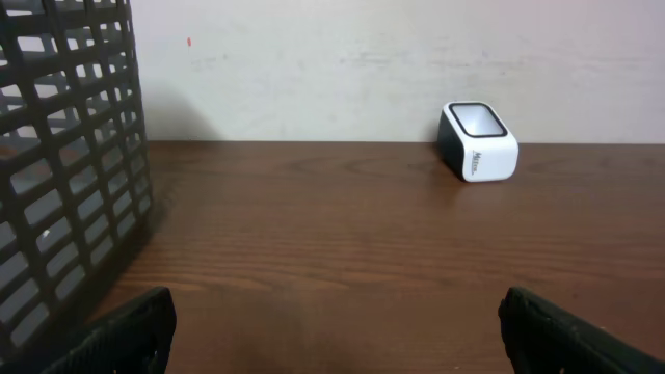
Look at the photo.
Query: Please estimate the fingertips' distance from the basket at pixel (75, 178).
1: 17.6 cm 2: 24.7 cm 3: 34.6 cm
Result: 2: 24.7 cm
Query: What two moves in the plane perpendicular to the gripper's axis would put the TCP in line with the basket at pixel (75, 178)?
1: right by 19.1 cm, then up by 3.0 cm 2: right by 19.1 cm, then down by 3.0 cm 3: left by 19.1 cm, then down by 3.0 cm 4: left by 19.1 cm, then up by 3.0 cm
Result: 3: left by 19.1 cm, then down by 3.0 cm
